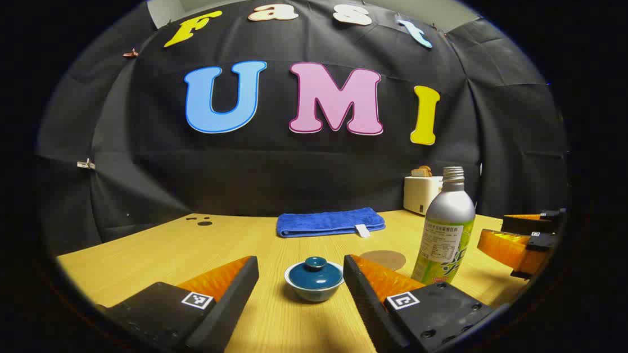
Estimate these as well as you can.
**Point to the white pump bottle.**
I don't see any white pump bottle in this image.

**What depth does the camera see point [348, 163] at (cm)? A rough figure will do.**
68 centimeters

**Compute the depth of point [254, 160] in camera coordinates. Give it in cm. A rough figure will do.**
61 centimeters

**Tell me how far into the scene the round coaster sits, measured from the camera. Give it in cm. A rough figure will do.**
29 centimeters

**Where in the image can you see the folded blue towel?**
[330, 221]

**From this vantage point, how far off is the teacup (cm)? A rough figure will do.**
16 centimeters

